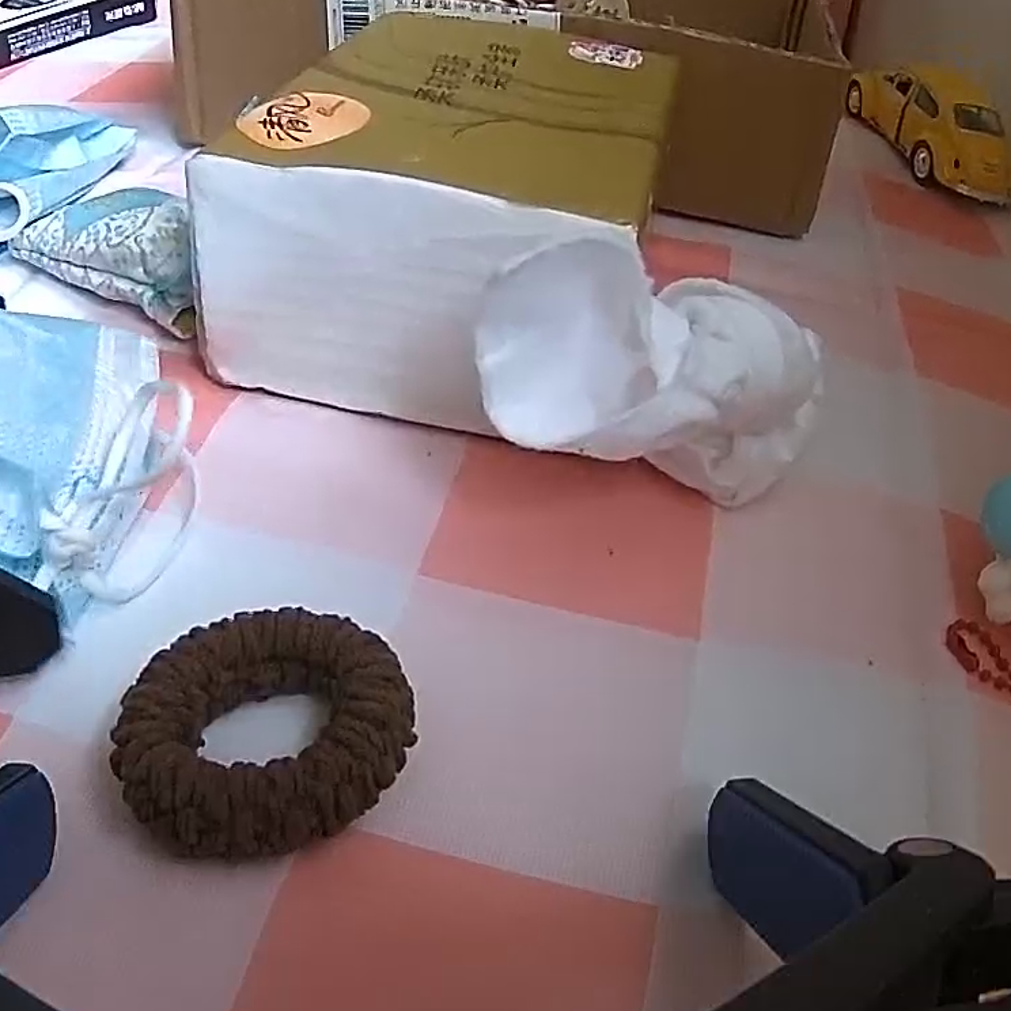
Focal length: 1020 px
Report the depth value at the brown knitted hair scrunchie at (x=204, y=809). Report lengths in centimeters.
14.2 centimeters

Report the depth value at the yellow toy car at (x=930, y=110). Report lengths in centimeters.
36.1 centimeters

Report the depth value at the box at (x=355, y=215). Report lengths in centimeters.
19.7 centimeters

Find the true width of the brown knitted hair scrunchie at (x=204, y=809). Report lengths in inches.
1.9 inches

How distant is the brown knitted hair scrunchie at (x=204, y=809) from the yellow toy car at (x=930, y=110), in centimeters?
40.6 centimeters

